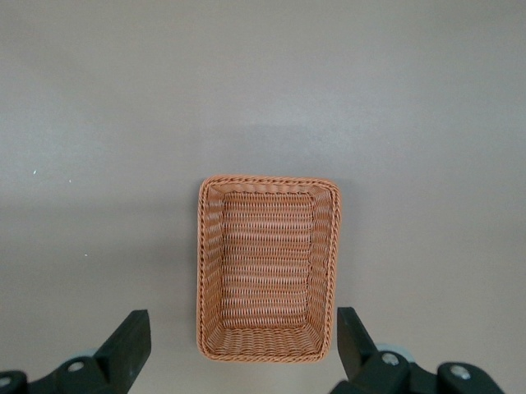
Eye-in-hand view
**Question:** The gripper tips — how far from the basket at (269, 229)? (in inches) Digits only.
**Answer:** 17.4

